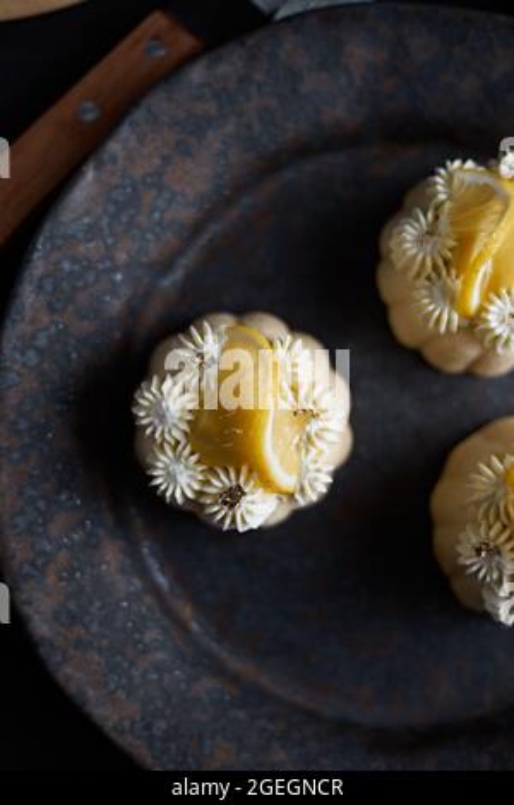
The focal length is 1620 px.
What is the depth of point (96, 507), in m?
0.56
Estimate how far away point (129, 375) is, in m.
0.56
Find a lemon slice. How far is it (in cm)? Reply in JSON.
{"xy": [252, 423], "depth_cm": 52.5}
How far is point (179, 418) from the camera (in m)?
0.54
